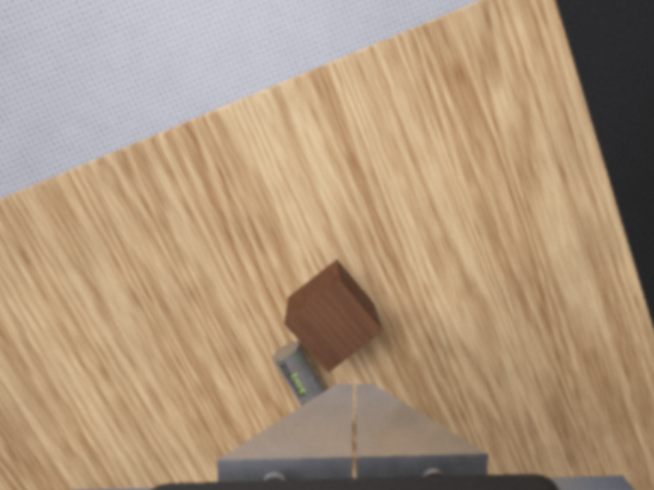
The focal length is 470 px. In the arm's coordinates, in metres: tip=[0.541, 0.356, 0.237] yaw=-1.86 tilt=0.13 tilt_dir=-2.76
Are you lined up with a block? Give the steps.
Block: at (331, 316)
Going straight down, the gripper lands at: (335, 254)
Gap right in the picture: about -0.004 m
Gap up in the picture: about -0.026 m
Picture right, in the arm's axes = (cos(yaw), sin(yaw)) = (cos(-1.86), sin(-1.86)) = (-0.285, -0.958)
Picture up, in the arm's axes = (-sin(yaw), cos(yaw)) = (0.958, -0.285)
Move = gap right * picture right + gap up * picture up = -0.004 * (-0.285, -0.958) + (-0.026) * (0.958, -0.285) = (-0.024, 0.011) m
Goal = tip + move = (0.541, 0.356) + (-0.024, 0.011) = (0.517, 0.367) m
Length of the move = sqrt((-0.024)^2 + 0.011^2) = 0.026 m
Lined up (within 0.02 m)? 0.026 >= 0.02, so no
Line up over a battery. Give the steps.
Battery: at (298, 372)
Going straight down, the gripper lands at: (335, 254)
Gap right in the picture: about -0.027 m
Gap up in the picture: about -0.076 m
Picture right, in the arm's axes = (cos(yaw), sin(yaw)) = (cos(-1.86), sin(-1.86)) = (-0.285, -0.958)
Picture up, in the arm's axes = (-sin(yaw), cos(yaw)) = (0.958, -0.285)
Move = gap right * picture right + gap up * picture up = -0.027 * (-0.285, -0.958) + (-0.076) * (0.958, -0.285) = (-0.065, 0.048) m
Goal = tip + move = (0.541, 0.356) + (-0.065, 0.048) = (0.476, 0.404) m
Length of the move = sqrt((-0.065)^2 + 0.048^2) = 0.081 m
Already lined up (within 0.02 m)? 0.081 >= 0.02, so no
